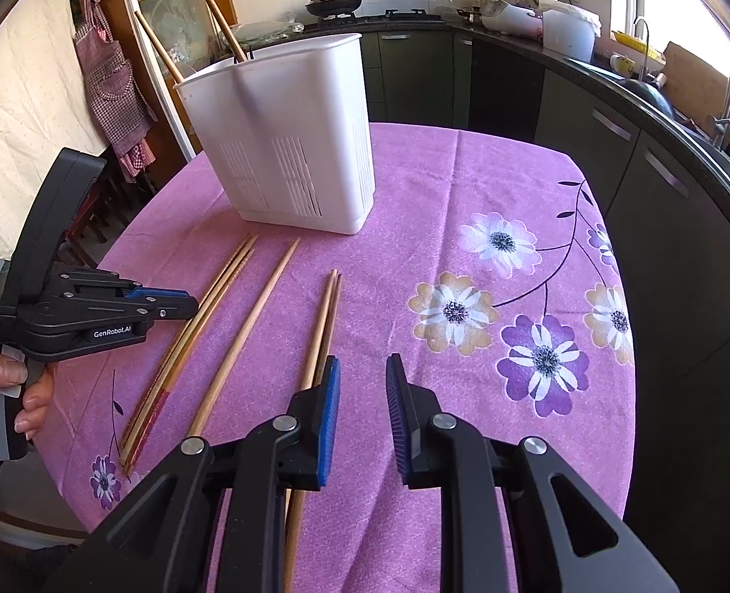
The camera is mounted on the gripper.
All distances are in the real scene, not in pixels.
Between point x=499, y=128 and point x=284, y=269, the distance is 118.2 centimetres.
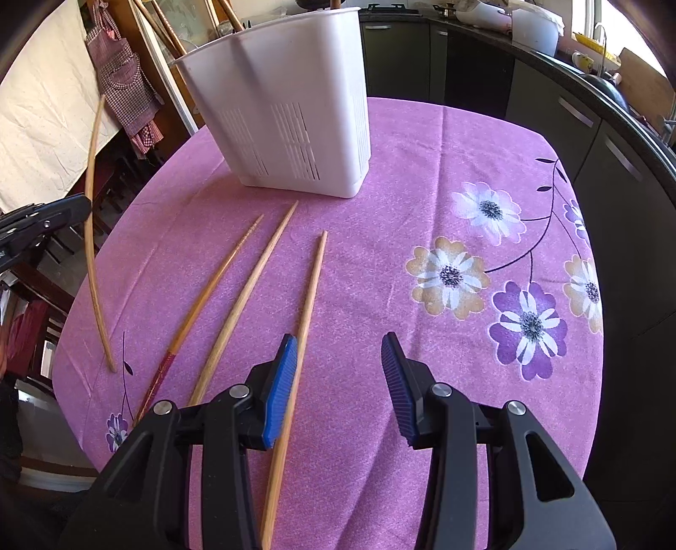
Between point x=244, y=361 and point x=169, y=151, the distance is 148.3 centimetres.
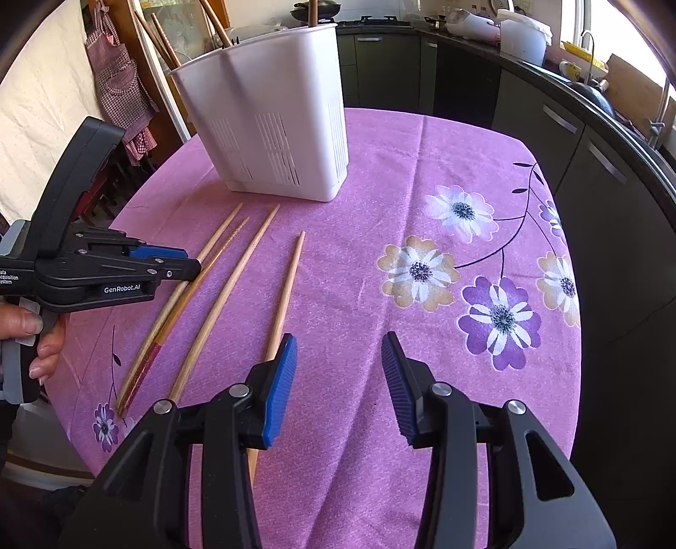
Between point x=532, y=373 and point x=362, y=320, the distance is 13.0 centimetres.
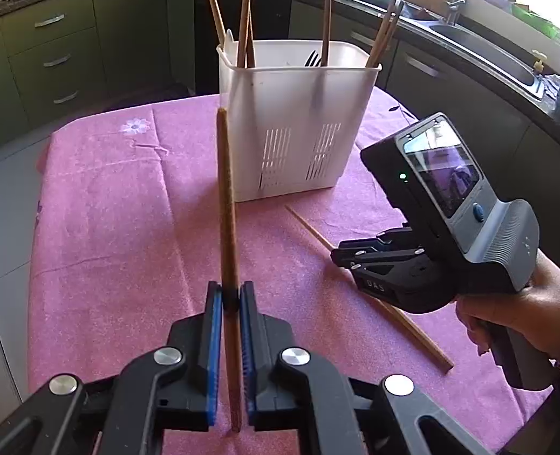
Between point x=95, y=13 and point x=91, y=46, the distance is 18.2 centimetres.
